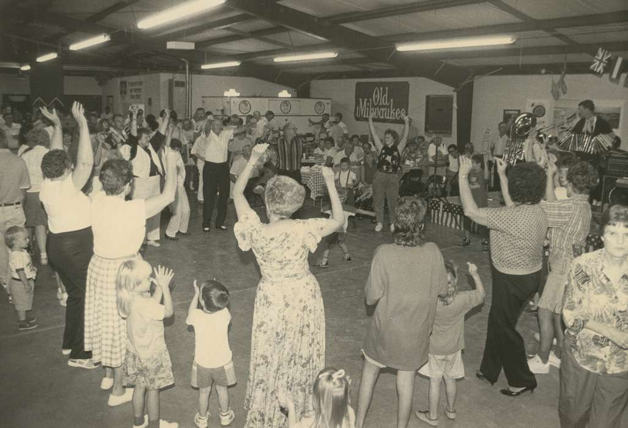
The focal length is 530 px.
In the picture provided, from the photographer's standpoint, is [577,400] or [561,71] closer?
[577,400]

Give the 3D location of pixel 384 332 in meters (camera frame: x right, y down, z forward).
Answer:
(0.41, 0.69, 3.08)

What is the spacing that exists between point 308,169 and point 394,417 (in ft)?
22.5

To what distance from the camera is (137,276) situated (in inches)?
124

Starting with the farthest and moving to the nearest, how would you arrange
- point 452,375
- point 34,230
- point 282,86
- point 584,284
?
point 282,86 > point 34,230 > point 452,375 > point 584,284

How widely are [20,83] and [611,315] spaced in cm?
2800

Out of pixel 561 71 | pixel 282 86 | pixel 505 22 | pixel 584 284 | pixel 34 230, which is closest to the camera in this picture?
pixel 584 284

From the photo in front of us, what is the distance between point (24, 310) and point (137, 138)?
2.85 meters

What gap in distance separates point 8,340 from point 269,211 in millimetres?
3125

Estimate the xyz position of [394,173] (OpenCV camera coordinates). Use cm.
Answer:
(132, -66, 868)

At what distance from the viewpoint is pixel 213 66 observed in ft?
54.6

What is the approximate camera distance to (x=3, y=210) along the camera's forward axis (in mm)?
5512

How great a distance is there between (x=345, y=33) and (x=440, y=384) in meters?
9.75

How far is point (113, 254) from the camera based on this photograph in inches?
136

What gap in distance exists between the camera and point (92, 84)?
2602 centimetres

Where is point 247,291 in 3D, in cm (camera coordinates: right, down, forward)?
(-73, 87, 591)

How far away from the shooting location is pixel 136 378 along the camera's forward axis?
325cm

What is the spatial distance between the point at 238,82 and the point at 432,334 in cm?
1839

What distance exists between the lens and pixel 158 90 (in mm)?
18875

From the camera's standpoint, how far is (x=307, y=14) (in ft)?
37.8

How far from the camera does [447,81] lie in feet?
46.9

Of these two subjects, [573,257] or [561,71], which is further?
[561,71]
